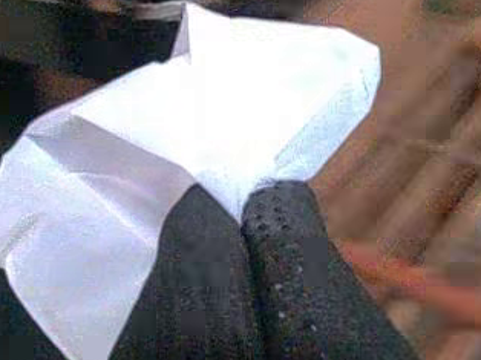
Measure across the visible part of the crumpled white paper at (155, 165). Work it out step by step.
True size ≈ 7.8 cm
Opposite edges: (18, 297), (301, 25)
Size in pixels = √((301 − 18)² + (297 − 25)²) = 393 px
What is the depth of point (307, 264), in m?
0.071
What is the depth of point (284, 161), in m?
0.097
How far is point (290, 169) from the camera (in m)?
0.097
